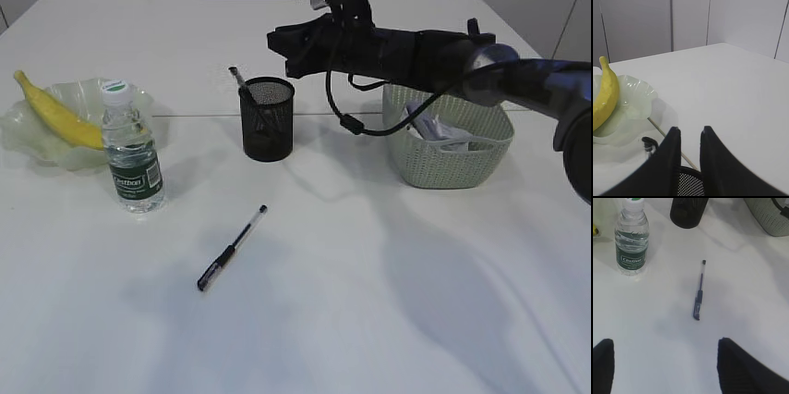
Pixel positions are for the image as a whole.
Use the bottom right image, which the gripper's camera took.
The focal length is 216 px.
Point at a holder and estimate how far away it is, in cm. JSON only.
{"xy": [689, 208], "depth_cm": 49.9}
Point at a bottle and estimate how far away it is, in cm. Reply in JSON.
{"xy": [631, 242], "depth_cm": 36.7}
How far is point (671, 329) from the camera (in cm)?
41.1
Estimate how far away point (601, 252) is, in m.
0.47
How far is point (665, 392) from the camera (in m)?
0.36
